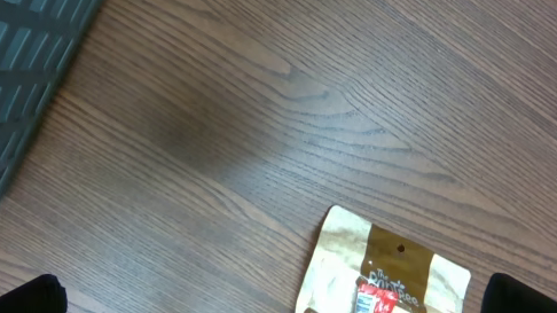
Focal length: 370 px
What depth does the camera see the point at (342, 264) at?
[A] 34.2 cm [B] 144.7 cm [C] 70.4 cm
[A]
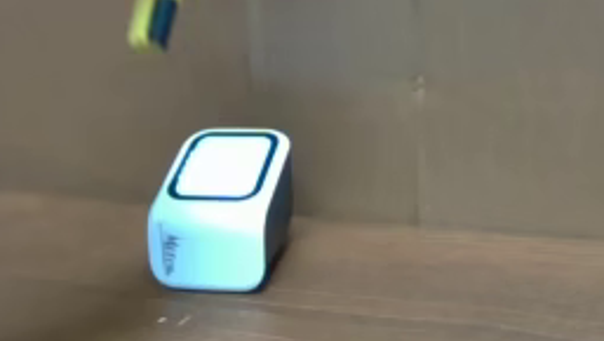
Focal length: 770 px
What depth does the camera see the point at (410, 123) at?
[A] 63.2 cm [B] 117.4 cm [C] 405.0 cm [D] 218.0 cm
[A]
